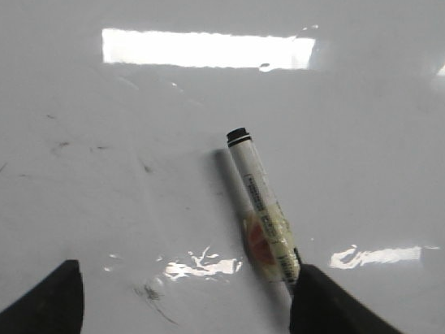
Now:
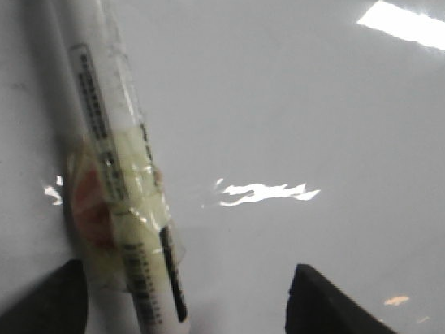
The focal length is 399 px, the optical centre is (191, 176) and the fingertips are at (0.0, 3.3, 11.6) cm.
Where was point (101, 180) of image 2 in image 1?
[263, 228]
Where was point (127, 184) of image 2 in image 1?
[276, 229]
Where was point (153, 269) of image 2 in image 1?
[294, 266]
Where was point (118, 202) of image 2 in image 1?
[272, 238]
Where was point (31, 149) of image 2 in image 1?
[227, 220]
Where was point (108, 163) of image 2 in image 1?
[266, 220]
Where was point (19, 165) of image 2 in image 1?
[224, 227]
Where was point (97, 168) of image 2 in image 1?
[260, 224]
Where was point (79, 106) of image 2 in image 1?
[248, 198]
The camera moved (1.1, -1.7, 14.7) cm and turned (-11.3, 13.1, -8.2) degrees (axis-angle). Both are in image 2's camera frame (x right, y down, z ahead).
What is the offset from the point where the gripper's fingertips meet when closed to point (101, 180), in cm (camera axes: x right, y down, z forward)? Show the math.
In image 1: (263, 228)
Lens distortion: small
With the camera's turn undone = (263, 228) rotated by (11.3, -13.1, 8.2) degrees = (168, 152)
Parallax in x = 168 - 101 = 67 px
Pixels from centre = 168 - 191 = -23 px
Depth = (focal length × move right - pixels from centre × move ahead) / parallax = (399 × 1.1 - (-23) × 14.7) / 67 = (438.9 - (-338.1)) / 67 = 777 / 67 = 11.6 cm
Right of the camera = (x - centre x) × depth / focal length = (101 - 191) × 11.6 / 399 = -2.6 cm
Down from the camera = (y - centre y) × depth / focal length = (180 - 176) × 11.6 / 399 = 0.1 cm
From the fingertips = (right, down, depth) - fingertips = (-2.6, 0.1, 11.6) - (0.0, 3.3, 11.6) = (-2.6, -3.2, 0.0) cm
Between the fingers? no
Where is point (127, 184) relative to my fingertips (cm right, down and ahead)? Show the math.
In image 1: (276, 229)
Lens distortion: small
With the camera's turn undone = (276, 229) rotated by (11.3, -13.1, 8.2) degrees = (181, 154)
Parallax in x = 181 - 127 = 54 px
Pixels from centre = 181 - 191 = -10 px
Depth = (focal length × move right - pixels from centre × move ahead) / parallax = (399 × 1.1 - (-10) × 14.7) / 54 = (438.9 - (-147)) / 54 = 585.9 / 54 = 10.8 cm
Right of the camera = (x - centre x) × depth / focal length = (127 - 191) × 10.8 / 399 = -1.7 cm
Down from the camera = (y - centre y) × depth / focal length = (184 - 176) × 10.8 / 399 = 0.2 cm
From the fingertips = (right, down, depth) - fingertips = (-1.7, 0.2, 10.8) - (0.0, 3.3, 11.6) = (-1.7, -3.1, -0.8) cm
Between the fingers? no
